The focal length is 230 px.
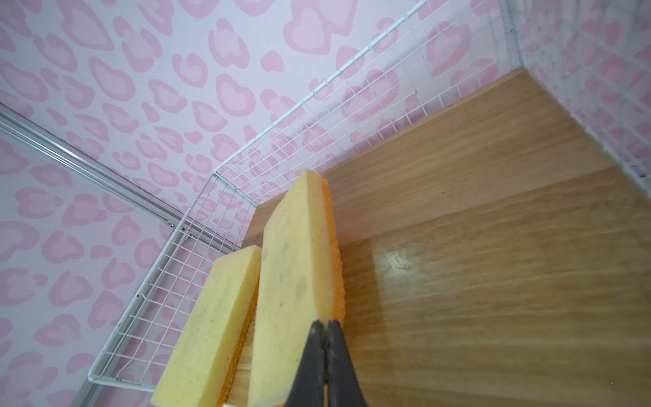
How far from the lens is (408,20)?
309 mm

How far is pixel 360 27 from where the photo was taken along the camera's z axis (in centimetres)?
32.1

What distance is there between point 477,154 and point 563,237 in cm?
6.1

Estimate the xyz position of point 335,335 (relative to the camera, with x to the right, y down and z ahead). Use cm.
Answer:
(0.5, 4.4, 8.3)

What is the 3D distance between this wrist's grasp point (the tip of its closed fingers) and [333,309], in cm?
1.0

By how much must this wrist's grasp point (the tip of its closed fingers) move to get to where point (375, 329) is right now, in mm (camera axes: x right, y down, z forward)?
(27, 10, 24)

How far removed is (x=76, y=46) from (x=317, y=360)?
22.89 inches

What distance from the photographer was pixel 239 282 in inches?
7.40

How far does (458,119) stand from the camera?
0.16 metres

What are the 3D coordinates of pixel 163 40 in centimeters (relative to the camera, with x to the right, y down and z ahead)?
(-25.1, -24.0, 35.7)

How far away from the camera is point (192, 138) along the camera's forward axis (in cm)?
47.9

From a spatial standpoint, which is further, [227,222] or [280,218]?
[227,222]

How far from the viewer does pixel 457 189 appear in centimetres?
13.2

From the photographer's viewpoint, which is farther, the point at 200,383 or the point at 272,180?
the point at 272,180

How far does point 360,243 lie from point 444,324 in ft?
0.22

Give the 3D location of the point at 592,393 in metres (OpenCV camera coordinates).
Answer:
(0.081, 0.053, 0.068)

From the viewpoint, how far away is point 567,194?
0.10 m

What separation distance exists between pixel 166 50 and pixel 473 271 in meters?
0.49

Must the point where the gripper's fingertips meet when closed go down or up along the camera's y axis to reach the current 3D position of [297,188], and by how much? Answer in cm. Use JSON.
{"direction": "up", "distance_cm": 6.0}

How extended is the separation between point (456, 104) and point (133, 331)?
2.253 feet

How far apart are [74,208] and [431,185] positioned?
71.8 centimetres

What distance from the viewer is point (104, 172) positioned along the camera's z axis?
0.54 metres

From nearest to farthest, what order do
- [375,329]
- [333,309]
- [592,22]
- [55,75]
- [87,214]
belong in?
[333,309]
[375,329]
[592,22]
[55,75]
[87,214]

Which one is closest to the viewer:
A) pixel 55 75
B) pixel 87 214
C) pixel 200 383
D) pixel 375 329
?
pixel 375 329

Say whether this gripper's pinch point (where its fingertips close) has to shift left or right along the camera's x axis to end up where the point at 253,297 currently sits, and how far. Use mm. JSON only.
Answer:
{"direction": "left", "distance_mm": 57}

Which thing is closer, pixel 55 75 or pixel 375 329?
pixel 375 329

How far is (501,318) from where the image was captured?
0.09 m
